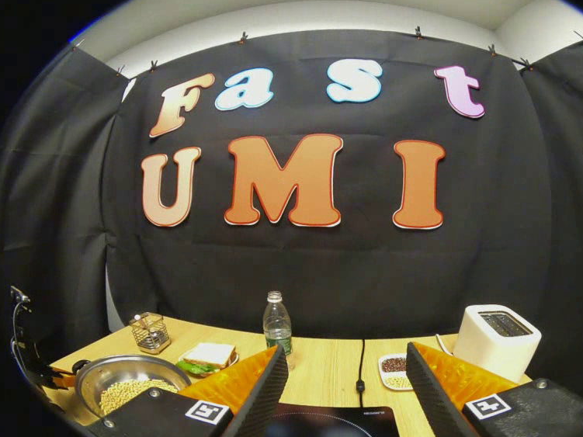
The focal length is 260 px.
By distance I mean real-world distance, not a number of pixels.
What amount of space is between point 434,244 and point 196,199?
753mm

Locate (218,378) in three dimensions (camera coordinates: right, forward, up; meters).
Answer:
(-0.042, 0.095, -0.087)

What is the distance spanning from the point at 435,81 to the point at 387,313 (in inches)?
35.54

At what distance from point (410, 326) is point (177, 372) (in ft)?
2.129

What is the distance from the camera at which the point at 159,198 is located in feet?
2.662

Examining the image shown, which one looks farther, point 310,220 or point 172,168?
point 172,168

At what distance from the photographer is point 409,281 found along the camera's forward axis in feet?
2.047

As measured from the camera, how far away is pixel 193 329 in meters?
0.686

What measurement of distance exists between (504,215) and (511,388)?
0.770 metres

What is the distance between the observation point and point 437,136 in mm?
623

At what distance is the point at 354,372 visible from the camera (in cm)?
43.7

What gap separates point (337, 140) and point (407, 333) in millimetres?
696

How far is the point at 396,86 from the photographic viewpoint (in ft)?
2.168

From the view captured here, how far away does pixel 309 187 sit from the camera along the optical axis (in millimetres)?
700

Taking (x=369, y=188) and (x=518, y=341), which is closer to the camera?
(x=518, y=341)

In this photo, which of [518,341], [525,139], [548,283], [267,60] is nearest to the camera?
[518,341]

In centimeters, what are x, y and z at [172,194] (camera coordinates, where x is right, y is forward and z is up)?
(-42.2, 79.8, 10.2)

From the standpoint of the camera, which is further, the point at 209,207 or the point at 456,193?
the point at 209,207

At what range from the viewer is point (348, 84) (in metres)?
0.700

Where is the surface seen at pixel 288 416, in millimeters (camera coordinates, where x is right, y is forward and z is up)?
(-30, 288, -370)

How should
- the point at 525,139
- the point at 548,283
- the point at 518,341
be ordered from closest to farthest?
the point at 518,341 → the point at 548,283 → the point at 525,139

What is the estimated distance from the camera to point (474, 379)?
0.064 meters

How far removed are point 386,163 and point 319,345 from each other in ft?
2.003
